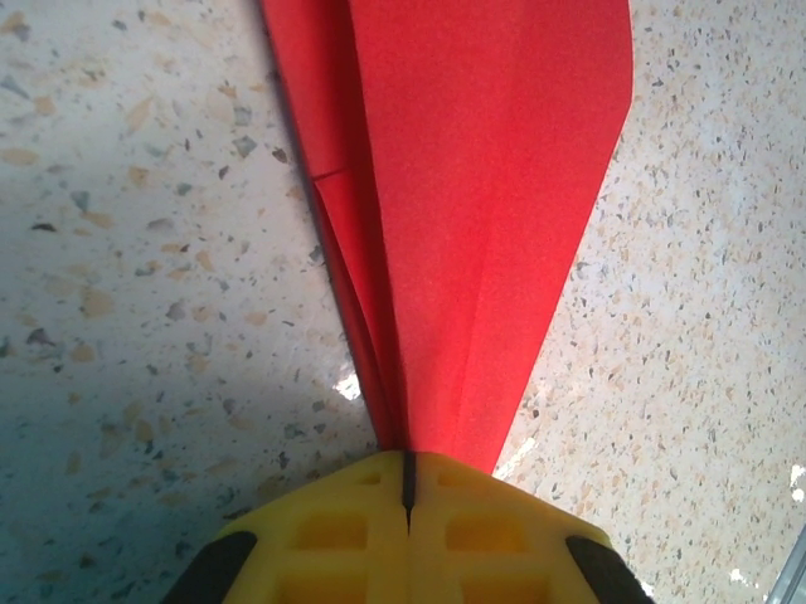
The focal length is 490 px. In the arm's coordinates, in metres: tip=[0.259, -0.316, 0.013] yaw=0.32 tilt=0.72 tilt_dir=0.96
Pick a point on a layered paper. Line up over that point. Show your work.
Layered paper: pixel (479, 189)
Spot straight below the gripper: (399, 474)
Gap right in the picture ≈ 0.013 m
Gap up in the picture ≈ 0.055 m
Picture right, in the arm's axes = (cos(yaw), sin(yaw)) = (cos(0.32), sin(0.32)) = (0.949, 0.315)
Picture up, in the arm's axes = (-sin(yaw), cos(yaw)) = (-0.315, 0.949)
Move = gap right × picture right + gap up × picture up = 0.013 × (0.949, 0.315) + 0.055 × (-0.315, 0.949) = (-0.005, 0.056) m
Goal = tip + move = (0.259, -0.316) + (-0.005, 0.056) = (0.254, -0.260) m
Length of the move = √((-0.005)² + 0.056²) = 0.056 m
Lined up to begin with (within 0.02 m)? 0.056 ≥ 0.02, so no
